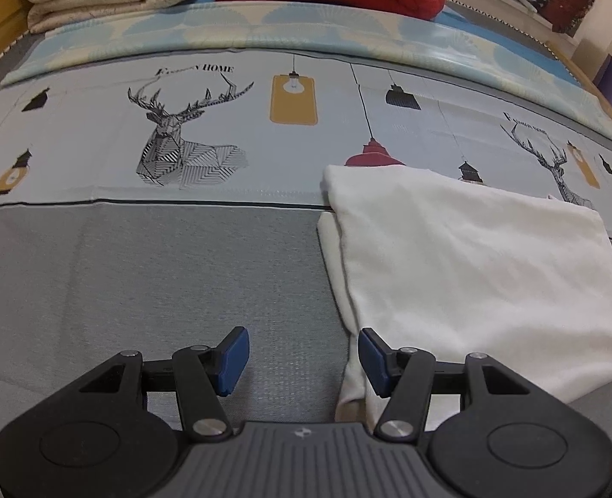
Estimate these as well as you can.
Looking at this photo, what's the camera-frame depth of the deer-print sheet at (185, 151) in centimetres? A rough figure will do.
34
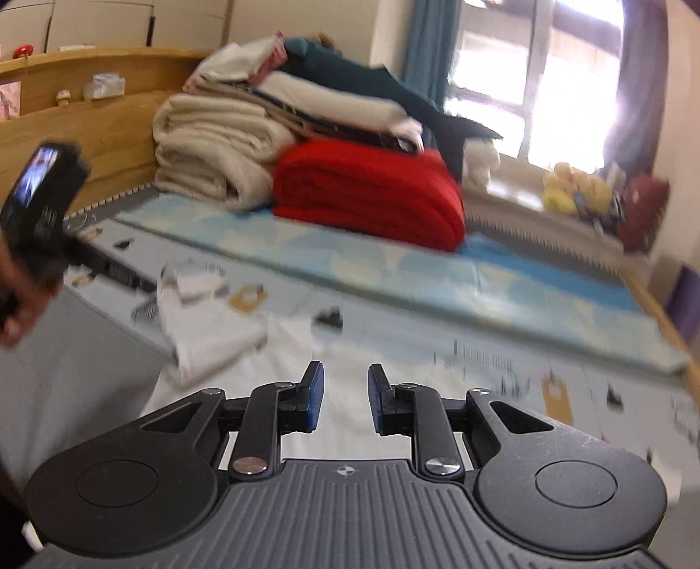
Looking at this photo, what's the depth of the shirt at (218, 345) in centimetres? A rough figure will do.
46
